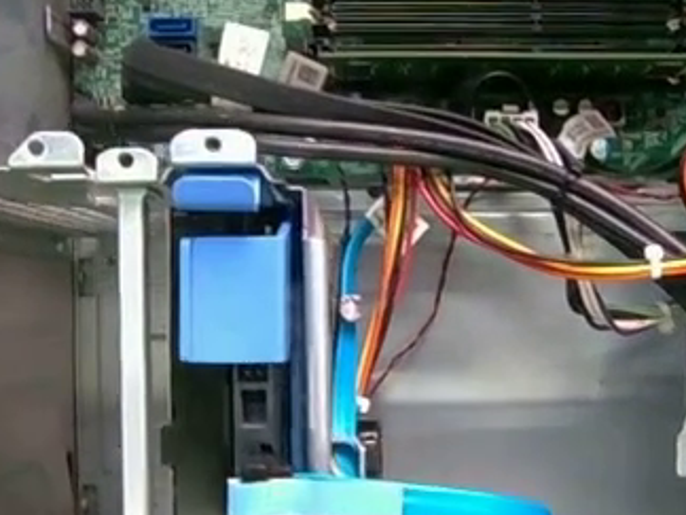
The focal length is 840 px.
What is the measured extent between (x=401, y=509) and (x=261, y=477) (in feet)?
0.10

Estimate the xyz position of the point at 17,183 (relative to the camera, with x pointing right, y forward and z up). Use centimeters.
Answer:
(-7.1, 18.9, 1.6)

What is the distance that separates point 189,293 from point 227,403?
2.5 cm

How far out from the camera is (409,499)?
0.16 metres

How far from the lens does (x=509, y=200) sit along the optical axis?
0.33 metres

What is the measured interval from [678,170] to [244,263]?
0.18 m

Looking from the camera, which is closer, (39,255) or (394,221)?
(394,221)

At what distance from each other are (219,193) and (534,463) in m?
0.20

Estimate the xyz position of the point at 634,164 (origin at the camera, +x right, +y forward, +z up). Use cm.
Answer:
(11.1, 31.3, 3.5)

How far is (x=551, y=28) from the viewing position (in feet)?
1.01

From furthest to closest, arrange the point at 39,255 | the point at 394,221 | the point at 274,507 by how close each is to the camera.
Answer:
the point at 39,255 > the point at 394,221 > the point at 274,507

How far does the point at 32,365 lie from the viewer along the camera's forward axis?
0.28 m

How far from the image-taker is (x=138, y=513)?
176 mm

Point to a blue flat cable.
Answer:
(382, 507)

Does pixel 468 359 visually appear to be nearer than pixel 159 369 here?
No

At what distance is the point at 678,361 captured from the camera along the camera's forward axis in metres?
0.33

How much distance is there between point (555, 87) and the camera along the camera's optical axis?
0.30m

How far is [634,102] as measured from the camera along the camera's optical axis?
31.4 cm
